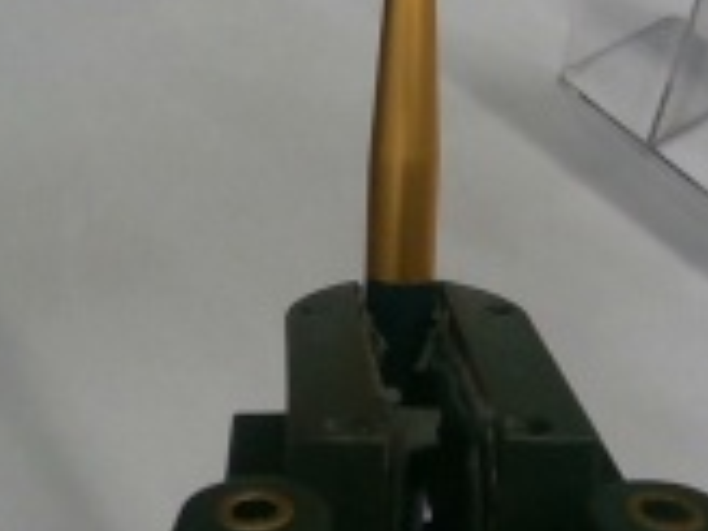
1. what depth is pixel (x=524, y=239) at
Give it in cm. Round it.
Its depth is about 27 cm.
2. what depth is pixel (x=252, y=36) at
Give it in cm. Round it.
Its depth is about 33 cm.
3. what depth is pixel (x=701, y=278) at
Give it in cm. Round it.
Its depth is about 27 cm.
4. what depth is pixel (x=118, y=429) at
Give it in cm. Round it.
Its depth is about 23 cm.
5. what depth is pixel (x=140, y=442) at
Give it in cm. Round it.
Its depth is about 23 cm.
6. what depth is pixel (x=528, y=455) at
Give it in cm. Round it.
Its depth is about 7 cm.
